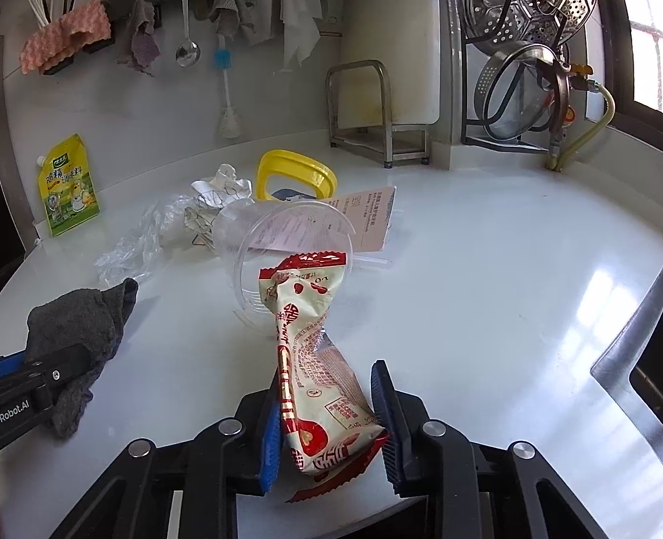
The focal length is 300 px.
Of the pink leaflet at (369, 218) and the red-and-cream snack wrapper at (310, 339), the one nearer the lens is the red-and-cream snack wrapper.
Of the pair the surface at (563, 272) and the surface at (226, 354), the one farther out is the surface at (563, 272).
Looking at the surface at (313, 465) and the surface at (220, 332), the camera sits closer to the surface at (313, 465).
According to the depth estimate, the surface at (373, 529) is 0.077 m from the camera.
